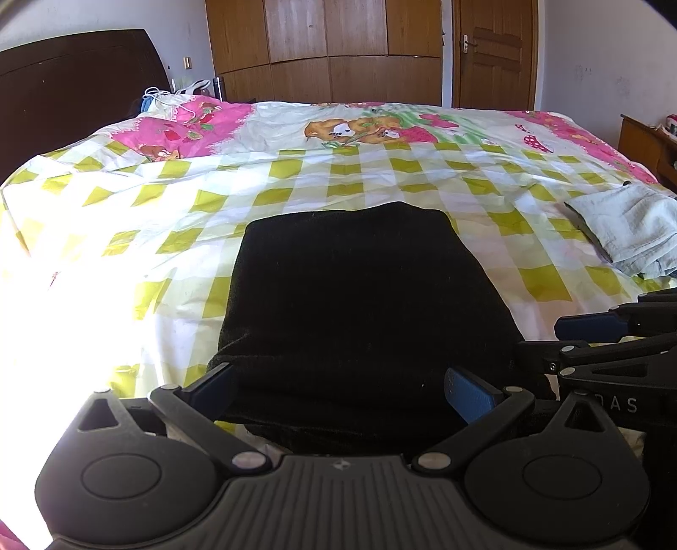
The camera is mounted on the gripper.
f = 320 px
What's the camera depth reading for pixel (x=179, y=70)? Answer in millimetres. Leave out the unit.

1369

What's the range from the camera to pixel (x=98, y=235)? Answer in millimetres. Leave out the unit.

392

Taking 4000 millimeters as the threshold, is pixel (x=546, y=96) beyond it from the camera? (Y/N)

N

